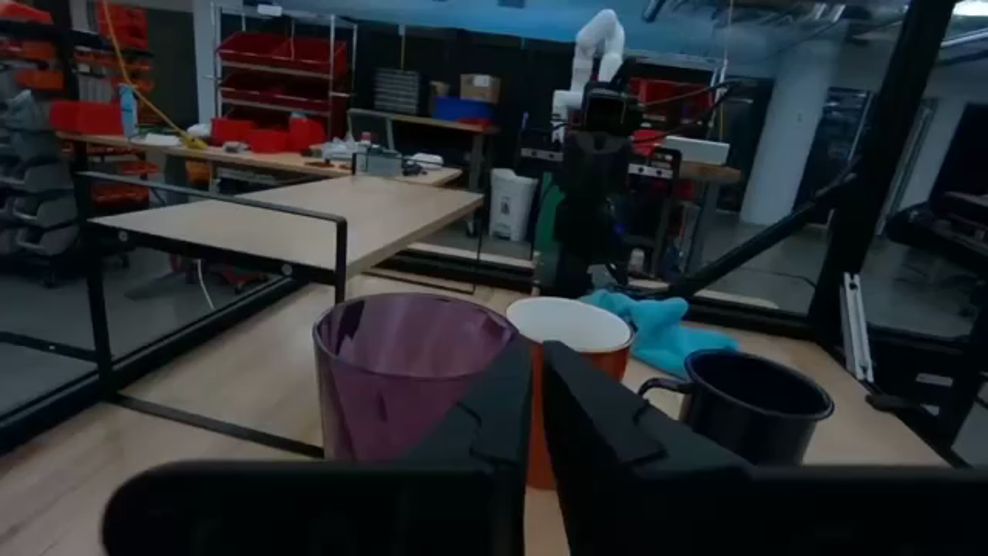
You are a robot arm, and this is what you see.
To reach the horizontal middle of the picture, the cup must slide left.
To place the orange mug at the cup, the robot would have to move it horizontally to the right in the image.
